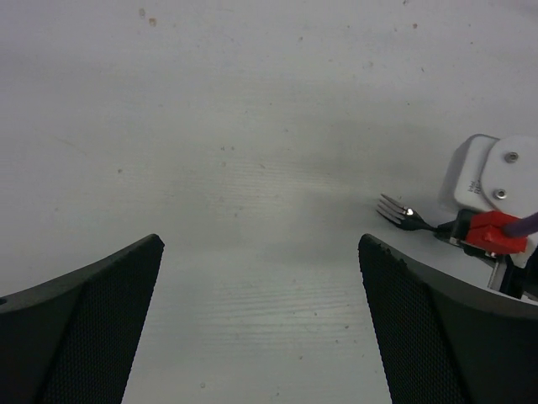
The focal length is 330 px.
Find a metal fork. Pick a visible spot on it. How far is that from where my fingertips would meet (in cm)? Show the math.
Where the fingertips would meet: at (256, 258), depth ≈ 14.8 cm
Metal fork: at (400, 215), depth ≈ 31.6 cm
Forward = object depth − fingertip depth = 31.6 − 14.8 = 16.8 cm
Right of the fingertips ≈ 13.0 cm
Down from the fingertips ≈ -1.4 cm
Distance = √(forward² + right² + down²) = √(16.8² + 13.0² + (-1.4)²) = 21.3 cm
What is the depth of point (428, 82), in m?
0.338
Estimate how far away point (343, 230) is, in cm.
30.6
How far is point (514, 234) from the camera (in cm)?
15.1
